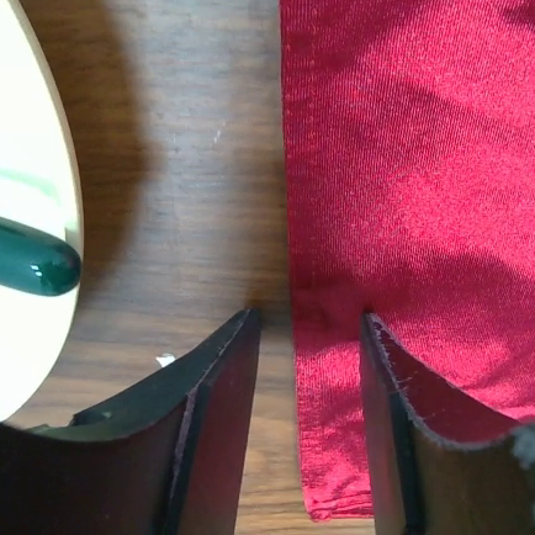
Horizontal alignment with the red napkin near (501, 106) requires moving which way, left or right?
Confirmed: right.
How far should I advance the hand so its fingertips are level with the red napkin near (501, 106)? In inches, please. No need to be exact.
Estimated 1 in.
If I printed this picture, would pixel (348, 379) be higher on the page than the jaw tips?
No.
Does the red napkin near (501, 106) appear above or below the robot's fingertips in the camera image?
In the camera image, the red napkin near (501, 106) is above the robot's fingertips.
